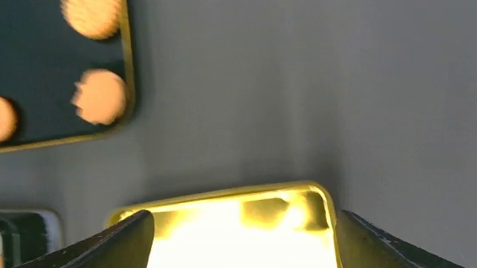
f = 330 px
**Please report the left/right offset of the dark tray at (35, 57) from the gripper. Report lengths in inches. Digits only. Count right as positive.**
-7.2

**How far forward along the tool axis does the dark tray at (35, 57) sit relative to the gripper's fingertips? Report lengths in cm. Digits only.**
17.8

